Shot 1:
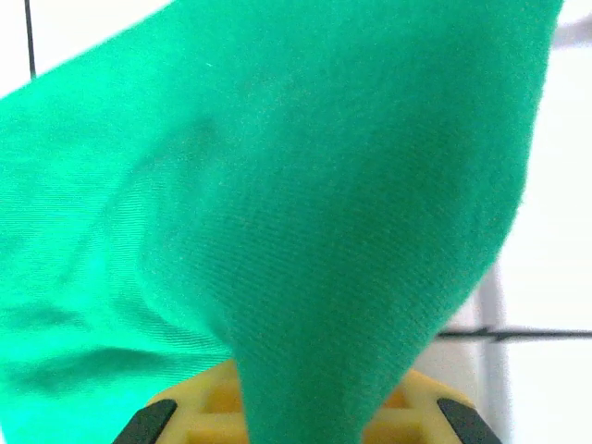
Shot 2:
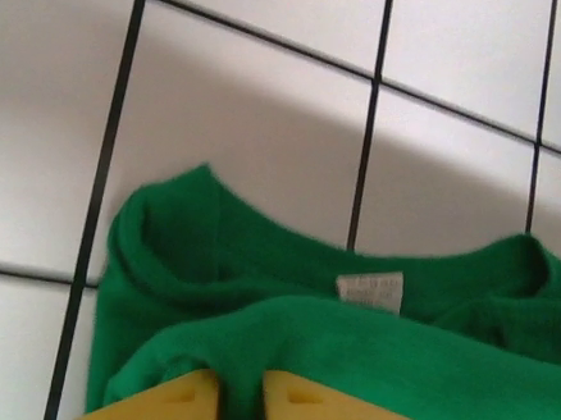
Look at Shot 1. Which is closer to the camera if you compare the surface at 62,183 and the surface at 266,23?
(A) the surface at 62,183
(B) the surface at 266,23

(B)

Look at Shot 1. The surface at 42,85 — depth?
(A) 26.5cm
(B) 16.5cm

(B)

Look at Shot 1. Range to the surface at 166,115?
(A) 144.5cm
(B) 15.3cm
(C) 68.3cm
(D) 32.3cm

(B)

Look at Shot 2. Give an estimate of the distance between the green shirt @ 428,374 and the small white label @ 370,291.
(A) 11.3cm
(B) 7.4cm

(B)

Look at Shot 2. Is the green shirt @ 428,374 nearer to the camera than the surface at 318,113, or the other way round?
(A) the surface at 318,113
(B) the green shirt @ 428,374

(B)

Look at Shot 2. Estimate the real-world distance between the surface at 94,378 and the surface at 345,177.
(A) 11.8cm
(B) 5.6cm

(A)

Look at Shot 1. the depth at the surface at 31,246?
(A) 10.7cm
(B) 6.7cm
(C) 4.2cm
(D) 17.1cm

(D)

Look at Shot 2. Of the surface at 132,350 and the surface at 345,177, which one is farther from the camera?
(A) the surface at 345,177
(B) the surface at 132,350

(A)

